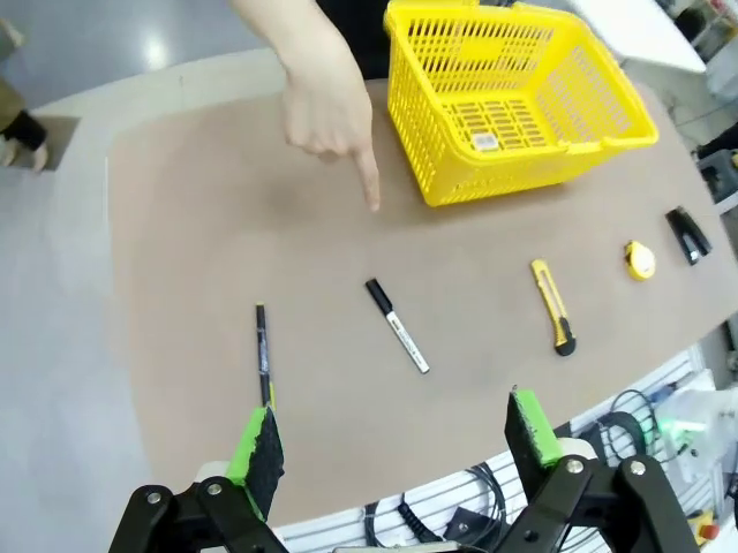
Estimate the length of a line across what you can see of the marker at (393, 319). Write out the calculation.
True size ~ 13.6 cm
Edges: (369, 280), (427, 371)
Apparent size = sqrt((427 - 369)**2 + (371 - 280)**2) = 108 px
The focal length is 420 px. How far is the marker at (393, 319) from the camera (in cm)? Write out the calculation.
Distance from the camera = focal length * true size / apparent size = 420 * 13.6 / 108 = 52.9 cm
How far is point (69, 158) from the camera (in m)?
1.376
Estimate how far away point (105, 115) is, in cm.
145.5
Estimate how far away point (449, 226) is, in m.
0.576
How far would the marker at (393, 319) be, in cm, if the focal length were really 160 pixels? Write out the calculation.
Distance from the camera = focal length * true size / apparent size = 160 * 13.6 / 108 = 20.1 cm
